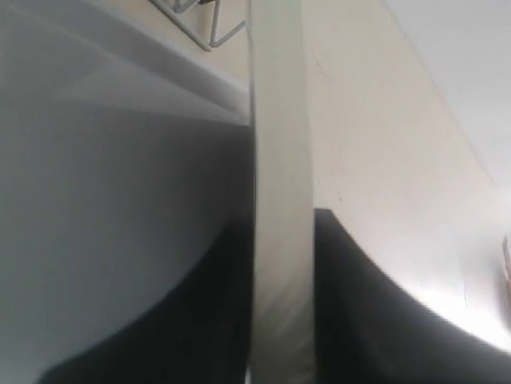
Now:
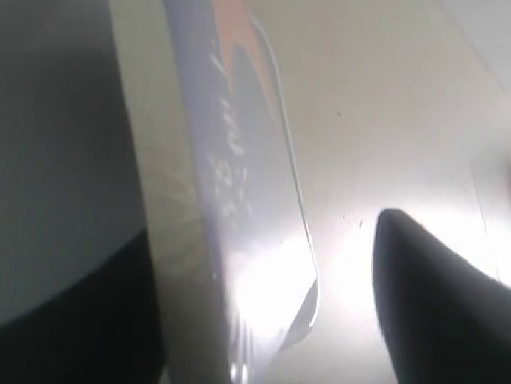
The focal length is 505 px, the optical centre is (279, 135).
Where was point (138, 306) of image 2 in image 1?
on the gripper
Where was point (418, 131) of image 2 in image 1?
[411, 218]
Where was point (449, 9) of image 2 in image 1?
[448, 103]
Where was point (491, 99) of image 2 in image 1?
[483, 194]
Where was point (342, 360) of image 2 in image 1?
out of view
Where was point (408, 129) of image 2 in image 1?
[402, 215]
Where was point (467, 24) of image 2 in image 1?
[464, 119]
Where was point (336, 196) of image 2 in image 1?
hidden
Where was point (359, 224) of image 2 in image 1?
hidden
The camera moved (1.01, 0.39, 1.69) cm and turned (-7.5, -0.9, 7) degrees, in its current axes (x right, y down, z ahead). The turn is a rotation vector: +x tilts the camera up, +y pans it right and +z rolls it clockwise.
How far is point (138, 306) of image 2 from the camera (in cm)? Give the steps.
Match in image 1: it moves with the camera, so can't triangulate
Depth ≈ 8.3 cm
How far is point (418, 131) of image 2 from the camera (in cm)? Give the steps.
Match in image 1: (411, 218)
Lens distortion: small
Corrected for the turn = (411, 218) rotated by (7.5, 0.9, -7) degrees = (423, 135)
Disparity in x = 423 − 418 = 5 px, too small to triangulate
Depth ≈ 61.1 cm
